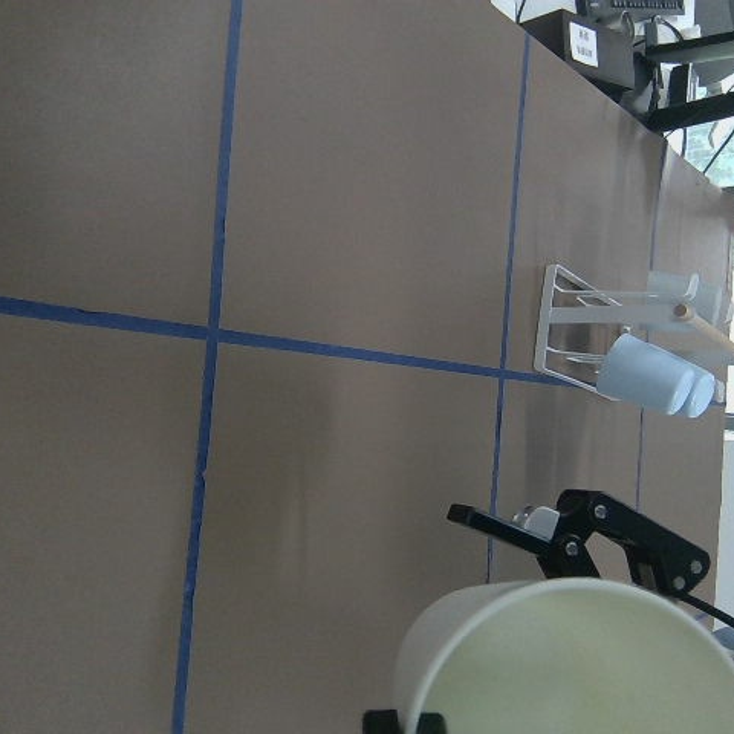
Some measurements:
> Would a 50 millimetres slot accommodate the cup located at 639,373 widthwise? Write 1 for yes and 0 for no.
0
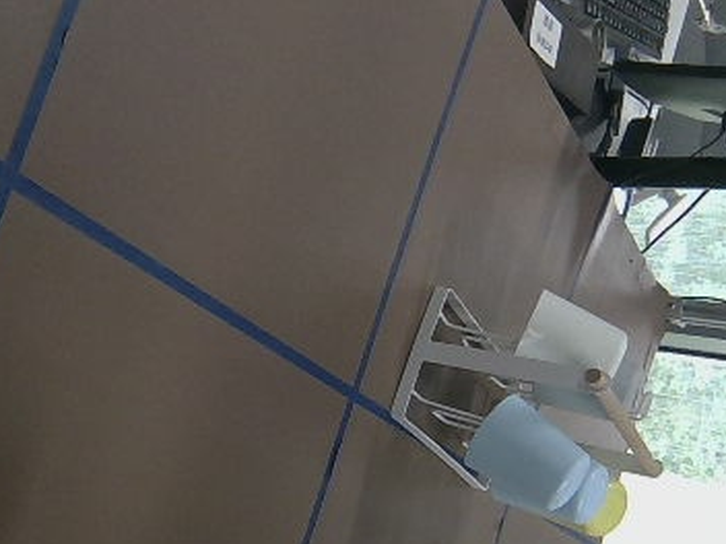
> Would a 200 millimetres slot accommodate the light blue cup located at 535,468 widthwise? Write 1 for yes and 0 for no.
1
